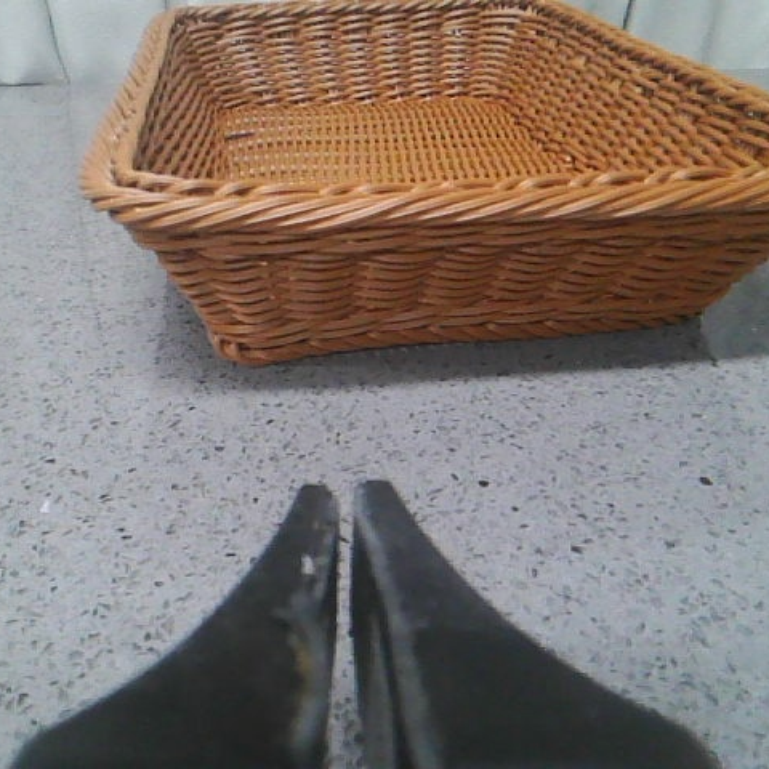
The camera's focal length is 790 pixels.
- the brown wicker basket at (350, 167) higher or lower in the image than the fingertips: higher
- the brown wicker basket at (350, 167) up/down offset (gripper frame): up by 19 mm
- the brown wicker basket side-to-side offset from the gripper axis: right by 9 mm
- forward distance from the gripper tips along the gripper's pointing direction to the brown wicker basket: 313 mm
